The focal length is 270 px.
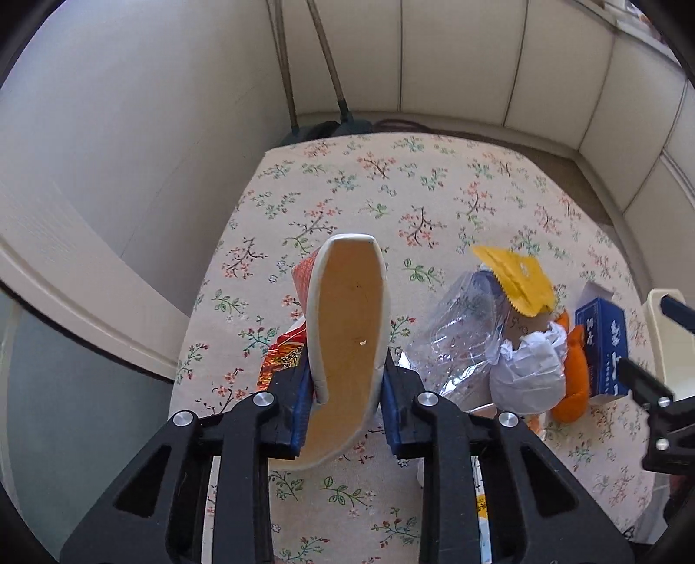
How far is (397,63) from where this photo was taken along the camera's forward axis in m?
0.637

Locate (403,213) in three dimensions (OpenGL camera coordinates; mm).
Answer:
(65, 82, -300)

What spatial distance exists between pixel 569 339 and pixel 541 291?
62 mm

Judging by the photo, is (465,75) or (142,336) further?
(465,75)

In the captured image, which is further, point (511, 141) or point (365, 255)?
point (511, 141)

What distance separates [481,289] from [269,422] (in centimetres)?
20.1

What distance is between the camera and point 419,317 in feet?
0.805

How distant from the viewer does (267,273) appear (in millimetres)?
280

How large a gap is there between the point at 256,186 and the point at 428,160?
9.95 inches

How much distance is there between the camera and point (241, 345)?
239mm

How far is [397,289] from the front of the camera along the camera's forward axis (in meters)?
0.261

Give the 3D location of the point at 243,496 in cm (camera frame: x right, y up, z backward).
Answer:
(-2.2, -4.5, -4.0)

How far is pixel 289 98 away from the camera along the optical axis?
0.631 m

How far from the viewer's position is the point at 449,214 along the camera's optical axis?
297 mm

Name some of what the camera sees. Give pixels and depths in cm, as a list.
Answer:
- crushed noodle cup (348, 330): 10.2 cm

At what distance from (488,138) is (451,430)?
1126 mm

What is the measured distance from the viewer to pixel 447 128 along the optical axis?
851 mm
